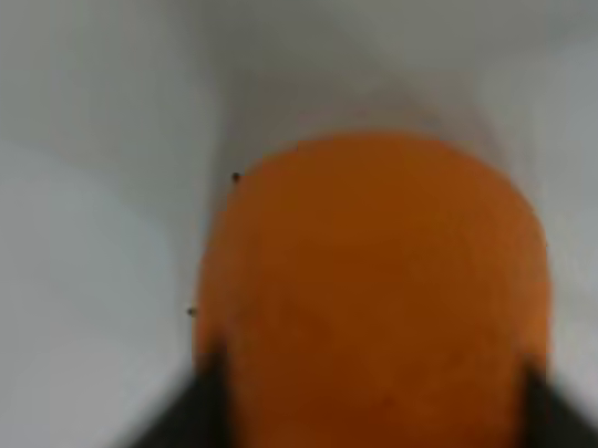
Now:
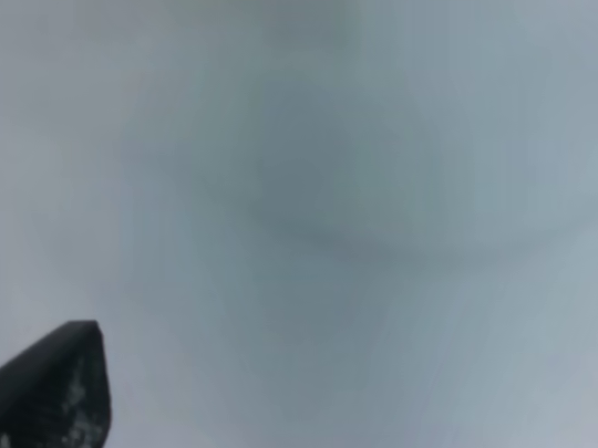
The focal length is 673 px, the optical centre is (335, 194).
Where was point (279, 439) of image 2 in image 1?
[296, 24]
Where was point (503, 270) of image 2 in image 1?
out of view
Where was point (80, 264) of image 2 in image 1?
out of view
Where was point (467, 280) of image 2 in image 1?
out of view
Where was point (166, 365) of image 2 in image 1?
out of view
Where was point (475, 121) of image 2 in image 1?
out of view
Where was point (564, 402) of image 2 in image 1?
out of view
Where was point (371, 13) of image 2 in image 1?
out of view
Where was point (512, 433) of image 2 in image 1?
out of view
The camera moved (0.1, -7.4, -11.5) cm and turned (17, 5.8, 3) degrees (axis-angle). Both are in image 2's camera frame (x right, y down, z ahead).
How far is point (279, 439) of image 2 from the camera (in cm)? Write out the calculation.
In image 1: (296, 24)
Lens distortion: small
Corrected for the turn = (296, 24) rotated by (-17, -5.8, -3) degrees = (225, 231)
Parallax in y = 231 - 439 = -208 px
Pixels from centre = 231 - 194 = 37 px
Depth = (focal length * move down - pixels from centre * move ahead) / parallax = (673 * (-7.4) - 37 * (-11.5)) / (-208) = (-4980.2 - (-425.5)) / (-208) = -4554.7 / (-208) = 21.9 cm
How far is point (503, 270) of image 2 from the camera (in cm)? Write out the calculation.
In image 1: out of view, so can't triangulate
Estimated depth ≈ 22.1 cm
